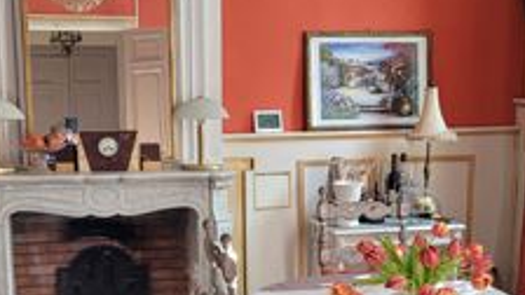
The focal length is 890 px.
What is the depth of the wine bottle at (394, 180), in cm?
486.3
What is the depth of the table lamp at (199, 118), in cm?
447.3
